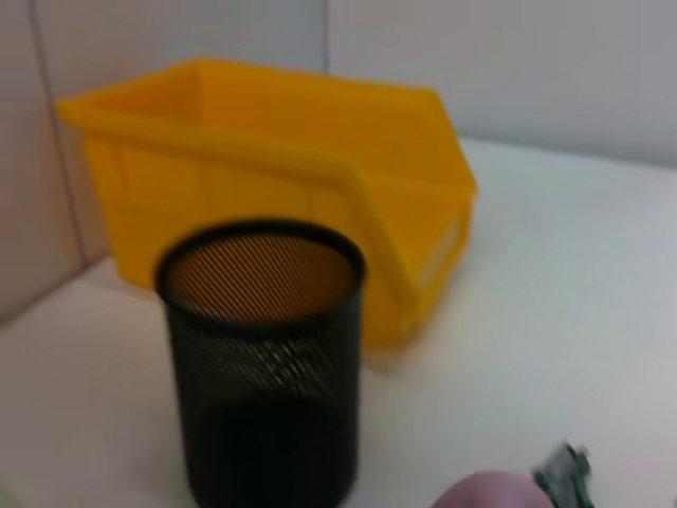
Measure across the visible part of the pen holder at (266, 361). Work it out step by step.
Real span ≈ 7.2 cm
Opposite edges: (174, 364), (359, 364)
Span in the image = 359 - 174 = 185 px
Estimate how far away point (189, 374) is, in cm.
23.6
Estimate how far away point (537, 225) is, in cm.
52.3
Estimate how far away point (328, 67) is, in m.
0.745
